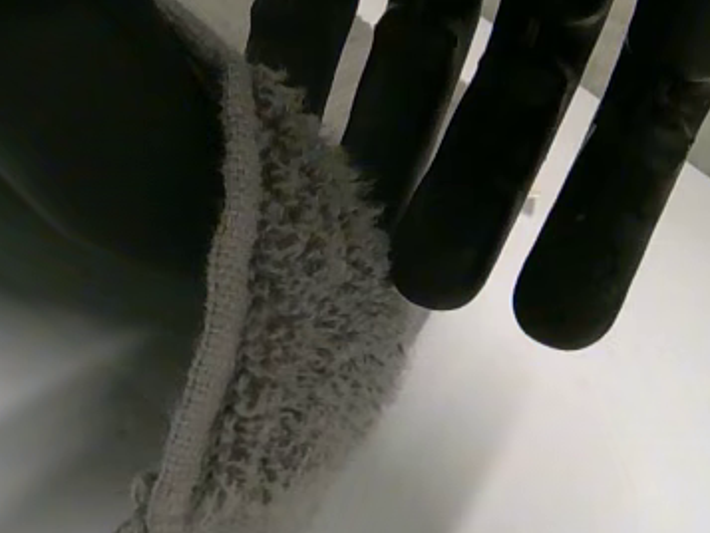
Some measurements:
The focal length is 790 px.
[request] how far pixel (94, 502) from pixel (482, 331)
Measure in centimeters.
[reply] 15.1 cm.
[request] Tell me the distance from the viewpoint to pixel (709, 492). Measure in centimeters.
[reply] 25.9 cm.
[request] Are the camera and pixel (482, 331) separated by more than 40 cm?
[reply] No.
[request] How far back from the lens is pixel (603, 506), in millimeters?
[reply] 225 mm.
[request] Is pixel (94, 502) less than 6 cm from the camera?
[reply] No.
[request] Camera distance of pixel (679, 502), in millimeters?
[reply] 246 mm.
